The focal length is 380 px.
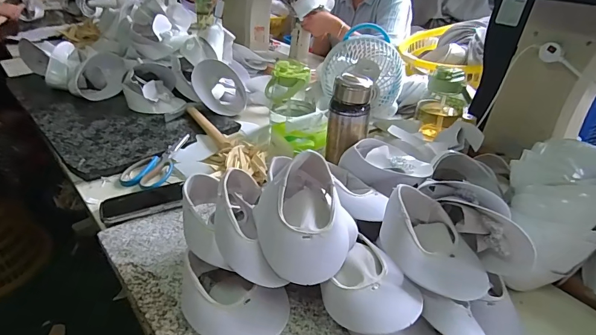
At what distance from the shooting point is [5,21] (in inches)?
64.32

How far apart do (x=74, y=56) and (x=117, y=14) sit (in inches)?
8.20

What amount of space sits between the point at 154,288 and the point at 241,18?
4.202 feet

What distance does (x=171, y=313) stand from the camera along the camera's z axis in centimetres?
49.3

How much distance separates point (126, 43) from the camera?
3.530ft

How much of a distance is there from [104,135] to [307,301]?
64.2 cm

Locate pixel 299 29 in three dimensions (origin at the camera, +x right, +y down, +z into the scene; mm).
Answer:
(5, -505, 1374)

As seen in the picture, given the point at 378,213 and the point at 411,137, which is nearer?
the point at 378,213

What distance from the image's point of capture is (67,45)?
1.108 metres

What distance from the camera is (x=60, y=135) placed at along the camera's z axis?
87.4cm

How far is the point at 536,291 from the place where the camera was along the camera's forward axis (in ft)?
1.928

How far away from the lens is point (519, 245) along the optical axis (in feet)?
1.526

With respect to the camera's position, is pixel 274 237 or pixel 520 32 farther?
pixel 520 32

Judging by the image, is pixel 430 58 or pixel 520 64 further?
pixel 430 58

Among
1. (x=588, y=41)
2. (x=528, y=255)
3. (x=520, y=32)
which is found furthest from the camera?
(x=520, y=32)

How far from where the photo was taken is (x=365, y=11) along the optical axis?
4.871ft

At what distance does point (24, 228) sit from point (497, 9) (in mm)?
1839

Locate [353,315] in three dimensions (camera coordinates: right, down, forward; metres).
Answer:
(0.067, 0.179, 0.454)

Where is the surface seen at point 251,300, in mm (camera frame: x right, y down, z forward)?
(-61, 175, 495)

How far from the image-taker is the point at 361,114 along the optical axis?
682 mm

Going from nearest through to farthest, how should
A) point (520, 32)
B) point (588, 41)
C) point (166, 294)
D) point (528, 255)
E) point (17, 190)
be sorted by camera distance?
point (528, 255)
point (166, 294)
point (588, 41)
point (520, 32)
point (17, 190)

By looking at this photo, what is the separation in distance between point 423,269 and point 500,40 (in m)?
0.617

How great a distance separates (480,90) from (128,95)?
89.4cm
